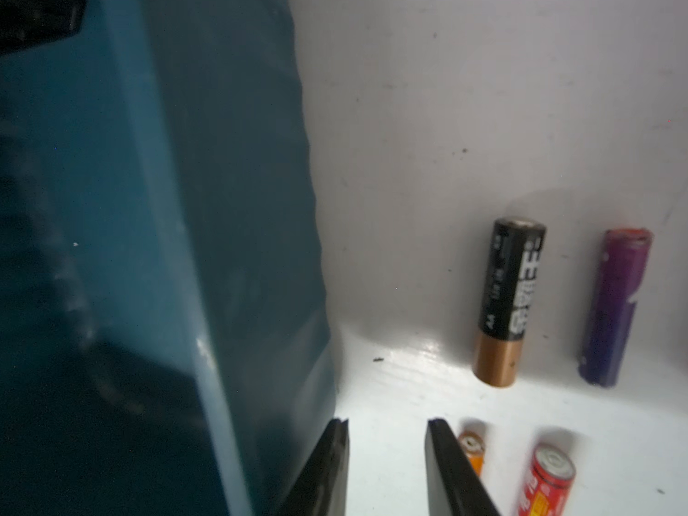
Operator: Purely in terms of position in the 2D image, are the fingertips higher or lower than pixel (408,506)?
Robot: In the 2D image, the fingertips appear higher than pixel (408,506).
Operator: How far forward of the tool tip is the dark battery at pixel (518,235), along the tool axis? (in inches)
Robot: 0.5 in ahead.
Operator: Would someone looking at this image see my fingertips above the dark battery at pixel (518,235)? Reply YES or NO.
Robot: NO.
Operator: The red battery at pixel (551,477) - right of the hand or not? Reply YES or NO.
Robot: YES
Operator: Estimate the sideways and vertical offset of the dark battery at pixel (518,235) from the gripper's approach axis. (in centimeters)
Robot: It's 3.6 cm to the right and 5.7 cm up in the gripper's frame.
